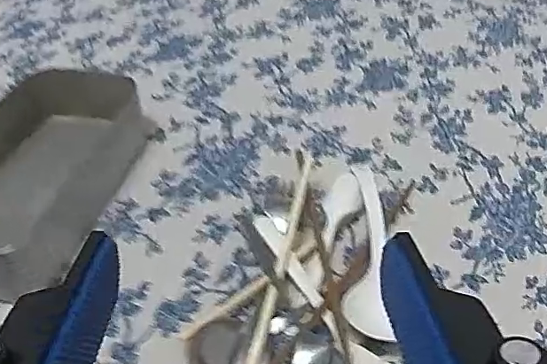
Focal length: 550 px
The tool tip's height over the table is 18.6 centimeters.
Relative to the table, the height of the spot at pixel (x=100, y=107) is 1.7 centimeters.
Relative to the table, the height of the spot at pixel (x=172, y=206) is 0.0 centimeters.
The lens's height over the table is 29.1 centimeters.
